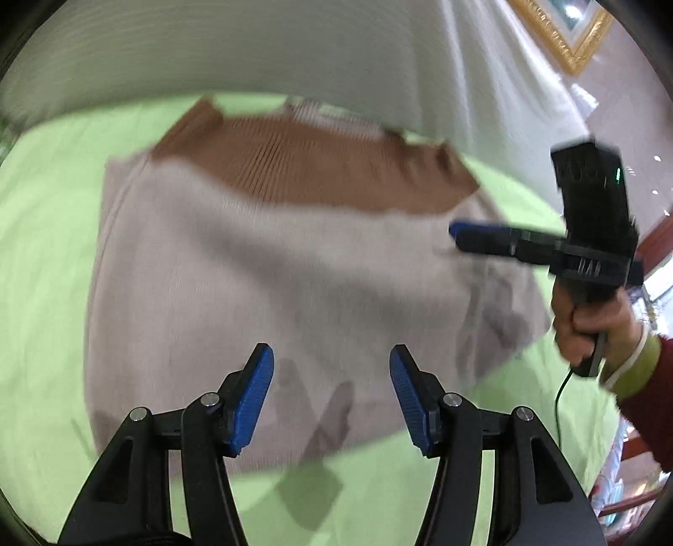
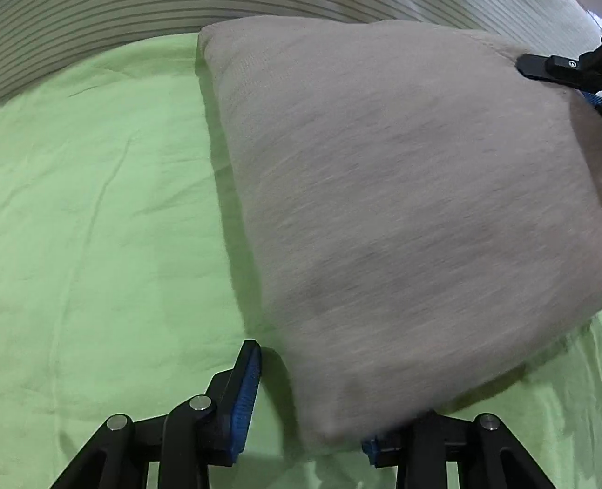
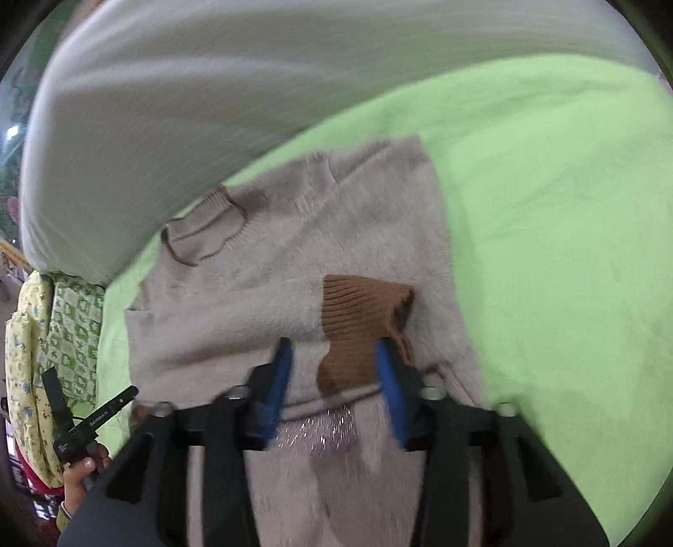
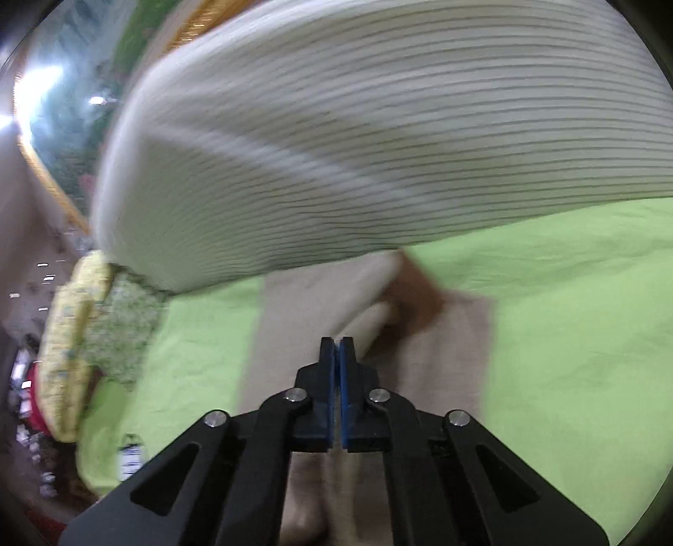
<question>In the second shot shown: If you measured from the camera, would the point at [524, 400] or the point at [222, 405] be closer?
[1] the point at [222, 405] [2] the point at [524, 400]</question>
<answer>[1] the point at [222, 405]</answer>
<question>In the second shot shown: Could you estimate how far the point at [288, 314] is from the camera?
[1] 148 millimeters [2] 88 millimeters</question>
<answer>[2] 88 millimeters</answer>
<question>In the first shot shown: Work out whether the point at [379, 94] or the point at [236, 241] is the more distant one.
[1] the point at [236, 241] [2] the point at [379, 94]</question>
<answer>[2] the point at [379, 94]</answer>
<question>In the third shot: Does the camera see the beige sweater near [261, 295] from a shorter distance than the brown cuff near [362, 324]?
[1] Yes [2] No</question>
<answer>[2] No</answer>
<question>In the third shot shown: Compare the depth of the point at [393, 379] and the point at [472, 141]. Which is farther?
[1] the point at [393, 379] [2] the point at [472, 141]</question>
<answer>[2] the point at [472, 141]</answer>
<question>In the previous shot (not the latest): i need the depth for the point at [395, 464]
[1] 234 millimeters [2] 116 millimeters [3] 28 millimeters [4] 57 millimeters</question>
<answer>[2] 116 millimeters</answer>
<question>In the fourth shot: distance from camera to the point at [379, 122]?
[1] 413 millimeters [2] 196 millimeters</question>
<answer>[2] 196 millimeters</answer>
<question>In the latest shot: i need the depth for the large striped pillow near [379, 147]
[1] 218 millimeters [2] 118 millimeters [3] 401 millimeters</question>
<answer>[1] 218 millimeters</answer>
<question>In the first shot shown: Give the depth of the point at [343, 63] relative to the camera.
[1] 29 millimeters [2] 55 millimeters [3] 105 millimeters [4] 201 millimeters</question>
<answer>[4] 201 millimeters</answer>
